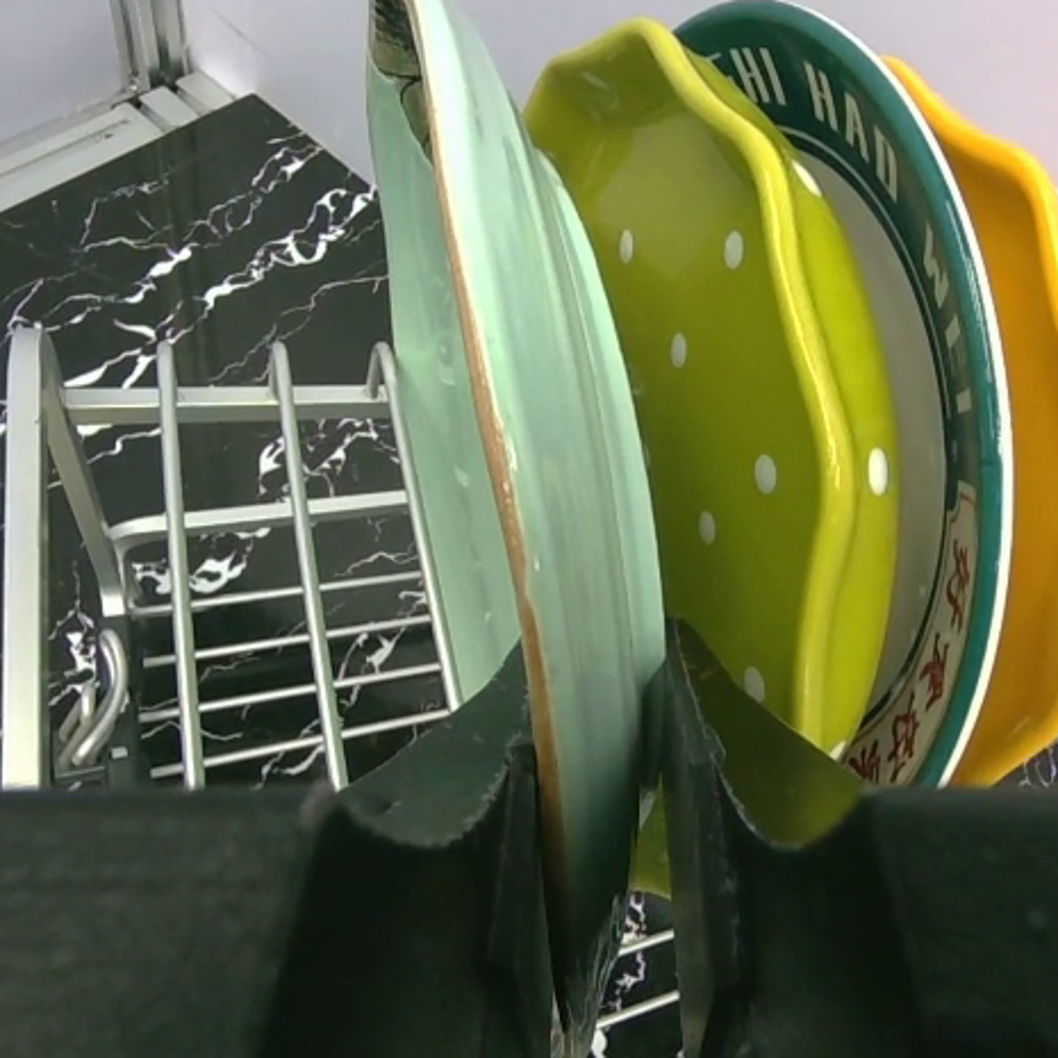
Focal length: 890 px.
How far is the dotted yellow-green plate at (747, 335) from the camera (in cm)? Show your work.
Actual size ≈ 13.0 cm
Opposite edges: (642, 21), (849, 736)
Apparent size = √((849 − 642)² + (736 − 21)²) = 744 px
Distance = focal length × actual size ÷ apparent size = 890 × 13.0 ÷ 744 = 15.6 cm
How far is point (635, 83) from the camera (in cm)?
17.5
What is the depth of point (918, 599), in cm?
14.9
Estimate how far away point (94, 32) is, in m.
0.570
